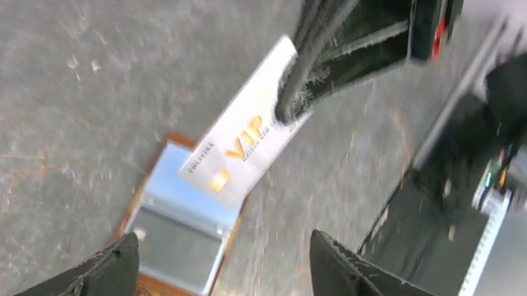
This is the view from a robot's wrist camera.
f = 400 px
Centering the tool tip on the whitish credit card seen at (246, 139) calls for a sideways translation of 11 mm right.
The approach depth from the fingertips to the whitish credit card seen at (246, 139) is about 73 mm.
